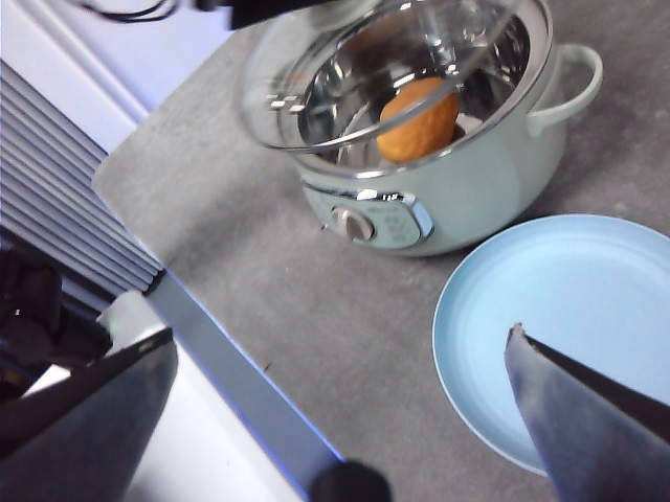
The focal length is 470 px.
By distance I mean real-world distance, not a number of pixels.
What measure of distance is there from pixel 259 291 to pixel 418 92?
0.859 ft

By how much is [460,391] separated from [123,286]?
61.55 inches

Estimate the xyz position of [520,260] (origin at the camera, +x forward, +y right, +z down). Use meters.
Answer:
(0.402, 0.151, 0.010)

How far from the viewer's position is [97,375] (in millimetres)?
98

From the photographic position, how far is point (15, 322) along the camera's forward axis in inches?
17.50

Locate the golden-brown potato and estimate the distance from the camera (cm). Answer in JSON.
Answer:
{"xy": [416, 119], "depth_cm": 40.1}

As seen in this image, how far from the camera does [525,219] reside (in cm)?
43.0

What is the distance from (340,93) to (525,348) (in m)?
0.42

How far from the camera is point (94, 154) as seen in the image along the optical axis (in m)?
1.46

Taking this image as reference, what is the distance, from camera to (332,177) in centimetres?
37.0

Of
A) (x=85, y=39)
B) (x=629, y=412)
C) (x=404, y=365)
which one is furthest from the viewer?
(x=85, y=39)

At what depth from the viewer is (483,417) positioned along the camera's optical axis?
1.141 feet

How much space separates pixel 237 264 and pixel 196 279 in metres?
0.06

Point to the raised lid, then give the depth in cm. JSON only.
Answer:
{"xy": [315, 62], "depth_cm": 47.2}

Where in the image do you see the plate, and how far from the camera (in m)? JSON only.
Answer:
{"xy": [570, 314], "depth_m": 0.366}

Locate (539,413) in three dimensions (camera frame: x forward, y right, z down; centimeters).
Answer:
(11.5, 4.7, 4.0)

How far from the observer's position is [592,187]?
420 millimetres

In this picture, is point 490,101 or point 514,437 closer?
point 514,437

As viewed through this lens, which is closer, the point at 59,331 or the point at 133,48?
the point at 59,331

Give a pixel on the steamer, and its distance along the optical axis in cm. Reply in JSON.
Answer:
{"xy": [460, 178], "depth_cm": 34.9}

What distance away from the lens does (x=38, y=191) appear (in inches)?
54.04
